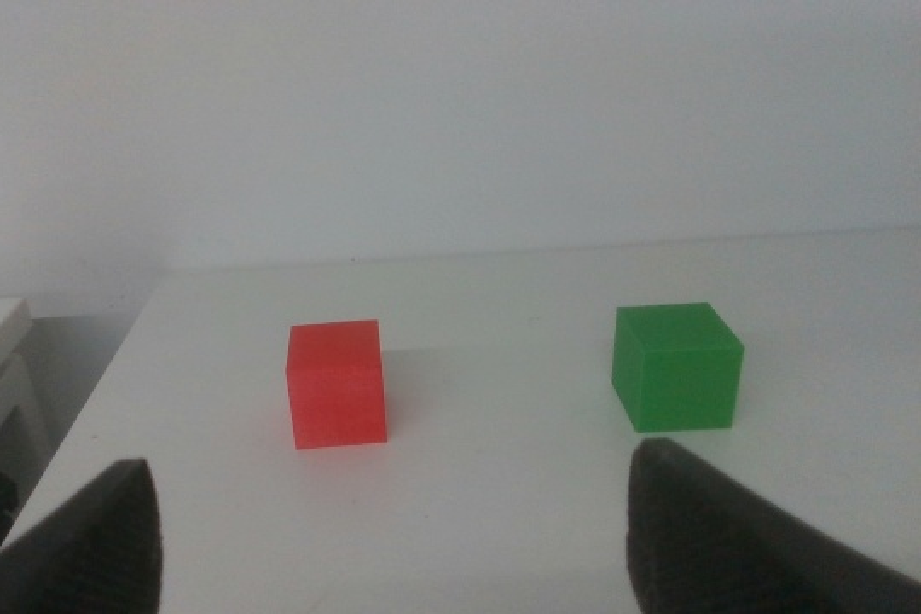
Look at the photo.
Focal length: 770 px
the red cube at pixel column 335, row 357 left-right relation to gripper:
left
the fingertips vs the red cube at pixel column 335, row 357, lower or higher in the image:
lower
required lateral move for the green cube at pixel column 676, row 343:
right
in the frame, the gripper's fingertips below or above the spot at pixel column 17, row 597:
above
